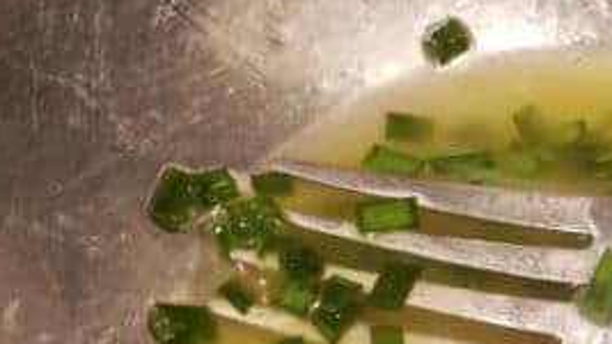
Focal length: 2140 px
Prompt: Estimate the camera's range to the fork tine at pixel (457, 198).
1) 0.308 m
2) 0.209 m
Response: 1

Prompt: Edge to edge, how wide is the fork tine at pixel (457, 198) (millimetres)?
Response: 4 mm.

